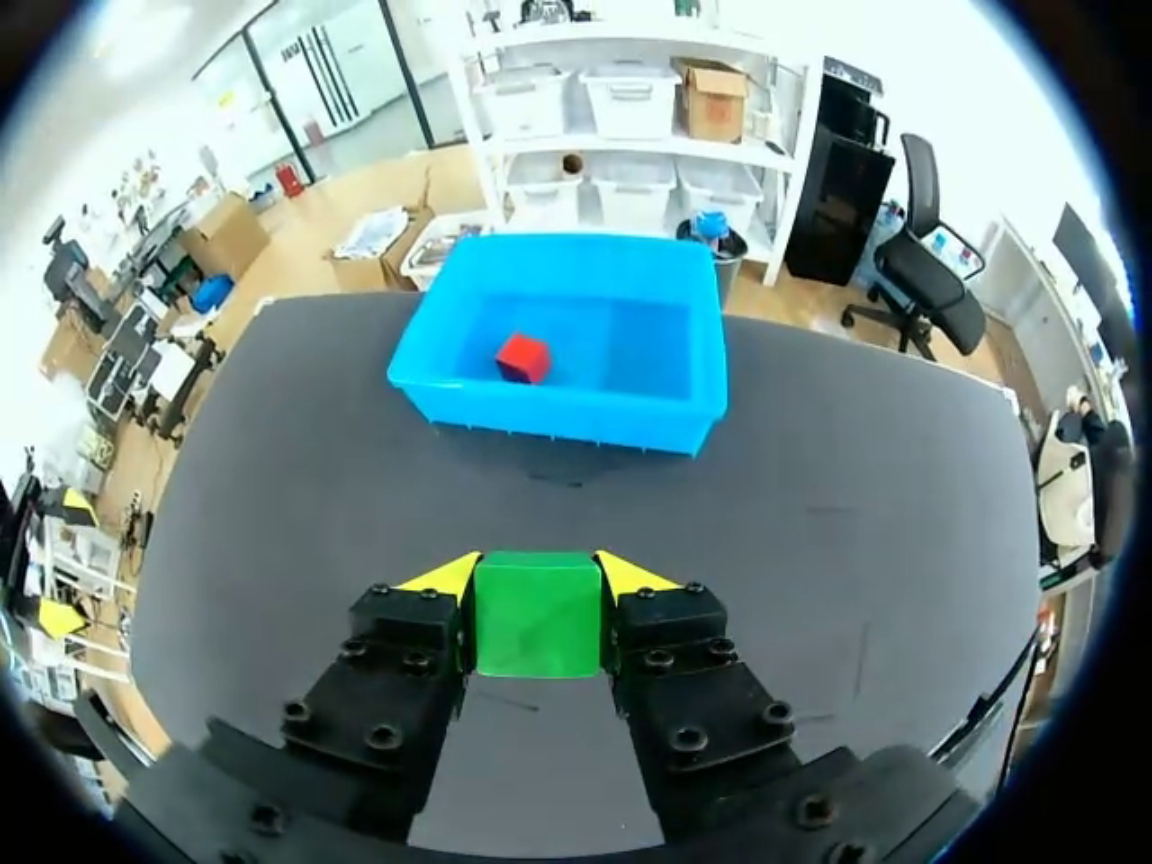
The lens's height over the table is 25 cm.
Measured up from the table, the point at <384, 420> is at 0 cm.
